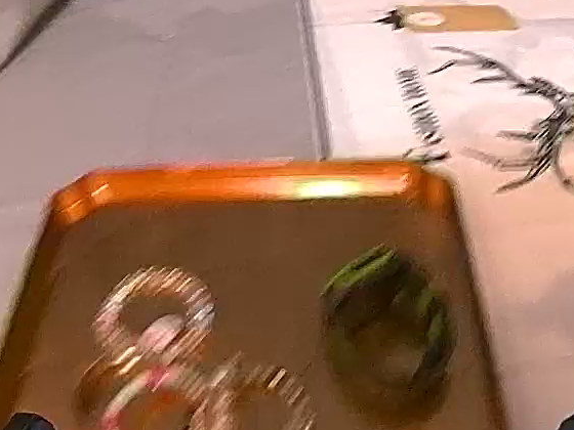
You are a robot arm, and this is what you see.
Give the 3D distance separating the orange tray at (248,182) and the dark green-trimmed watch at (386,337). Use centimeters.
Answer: approx. 14.8cm
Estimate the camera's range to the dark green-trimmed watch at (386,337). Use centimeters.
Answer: approx. 30.6cm
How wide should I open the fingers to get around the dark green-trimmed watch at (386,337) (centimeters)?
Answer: approx. 6.6cm
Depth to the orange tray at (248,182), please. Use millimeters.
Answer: approx. 400mm
